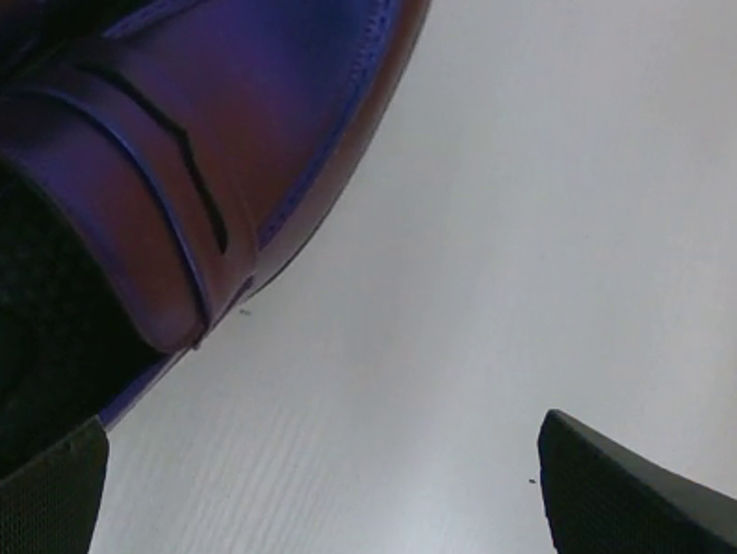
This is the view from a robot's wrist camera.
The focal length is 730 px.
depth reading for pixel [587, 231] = 347 millimetres.
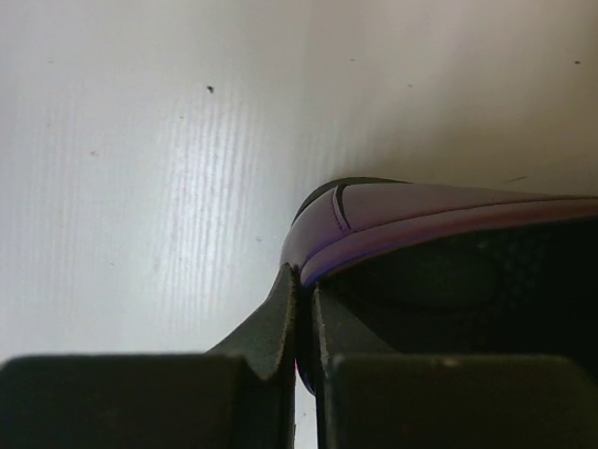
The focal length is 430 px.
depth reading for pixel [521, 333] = 210 millimetres.
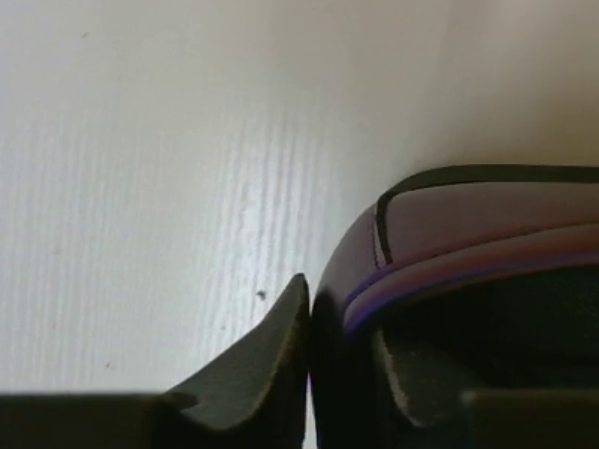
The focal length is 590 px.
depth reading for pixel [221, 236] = 229 millimetres.
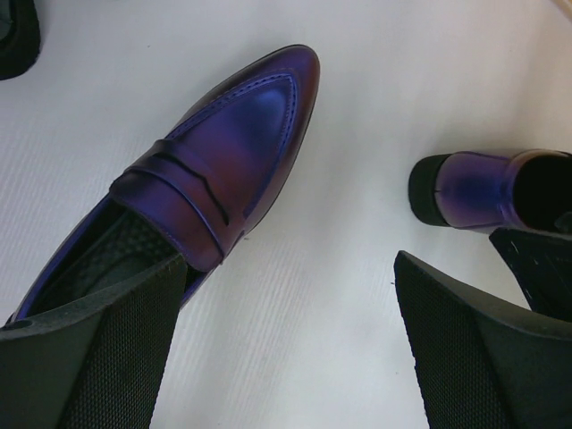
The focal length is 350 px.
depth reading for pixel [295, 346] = 330 millimetres.
